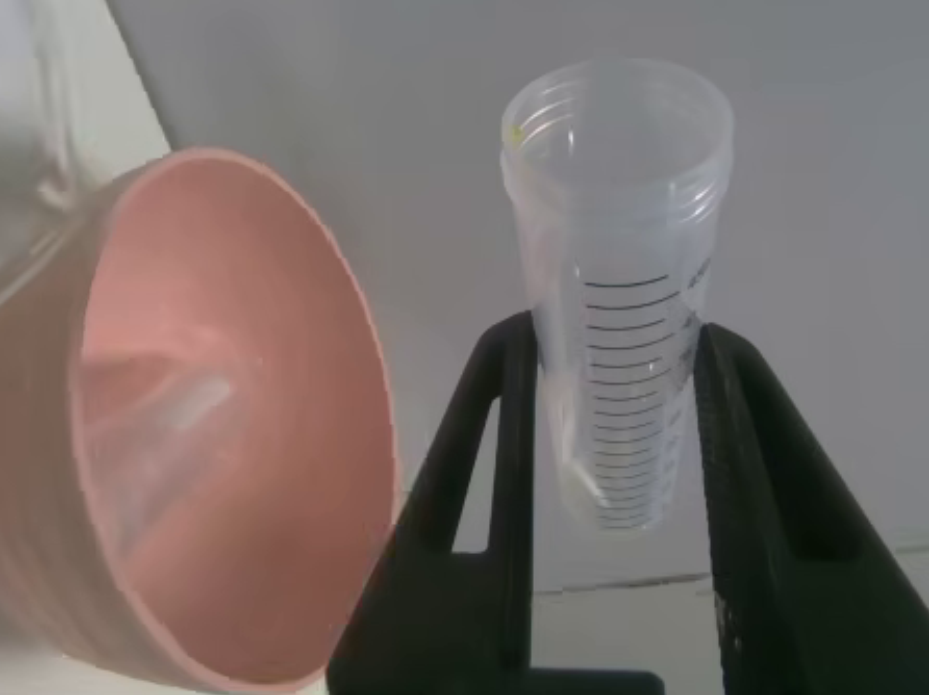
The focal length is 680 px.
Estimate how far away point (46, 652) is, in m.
0.189
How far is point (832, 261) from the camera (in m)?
0.286
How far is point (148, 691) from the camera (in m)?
0.224
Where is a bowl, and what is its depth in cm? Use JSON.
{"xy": [209, 427], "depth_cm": 23.3}
